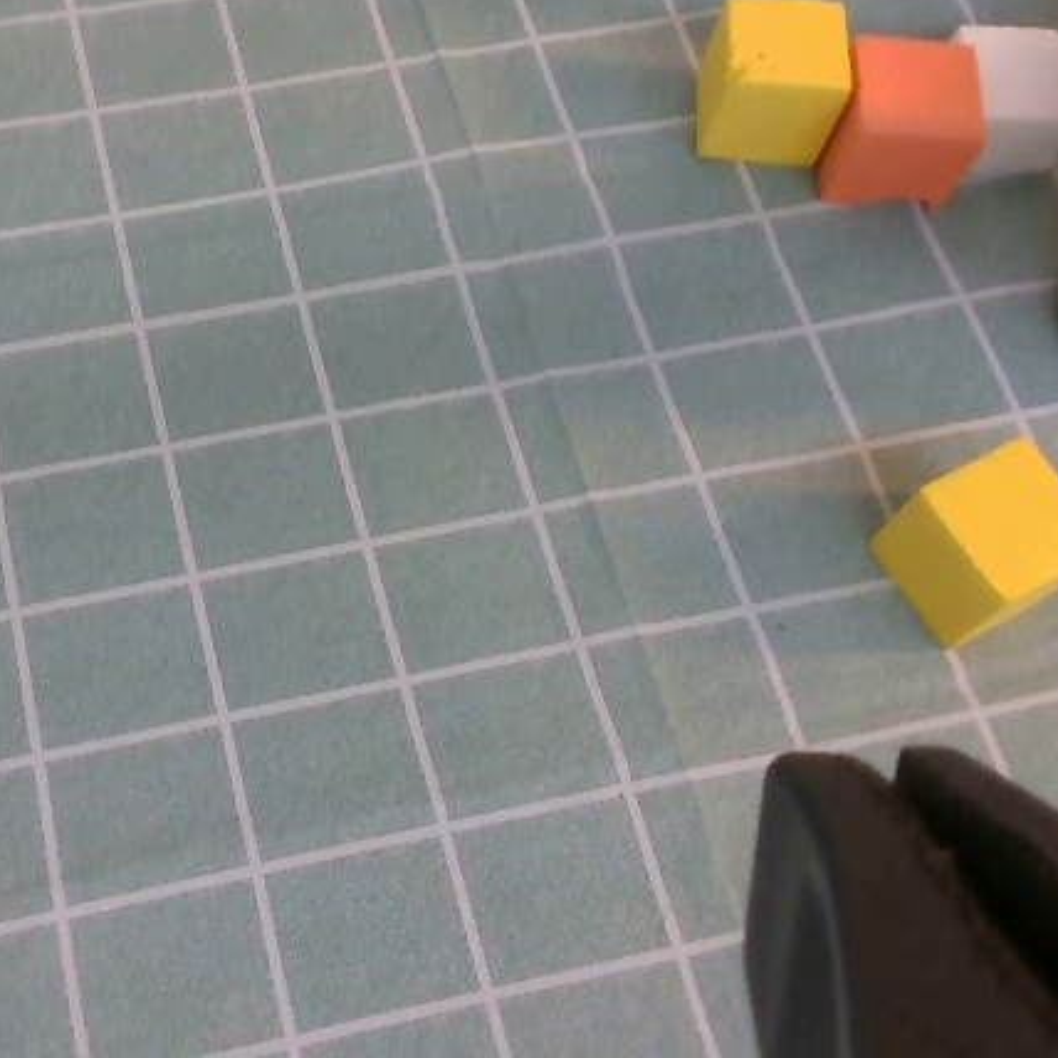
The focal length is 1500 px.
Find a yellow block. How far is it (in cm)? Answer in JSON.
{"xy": [987, 542], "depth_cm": 37.6}
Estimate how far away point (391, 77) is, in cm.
48.0
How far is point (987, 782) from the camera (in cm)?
10.7
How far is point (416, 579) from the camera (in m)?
0.406
